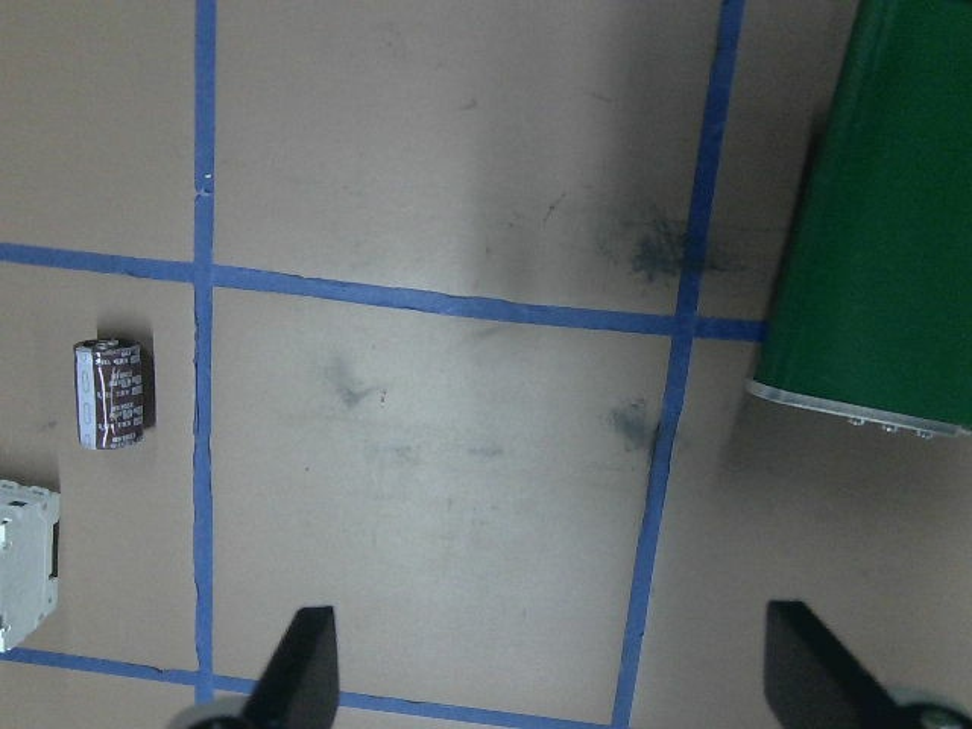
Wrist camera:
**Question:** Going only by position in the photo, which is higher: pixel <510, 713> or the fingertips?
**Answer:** the fingertips

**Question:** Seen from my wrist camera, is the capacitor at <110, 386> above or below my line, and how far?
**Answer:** up 28 mm

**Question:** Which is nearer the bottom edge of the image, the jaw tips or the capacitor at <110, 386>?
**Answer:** the jaw tips

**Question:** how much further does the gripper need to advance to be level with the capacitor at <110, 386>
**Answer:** approx. 187 mm

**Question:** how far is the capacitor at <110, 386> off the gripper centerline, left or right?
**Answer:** left 198 mm

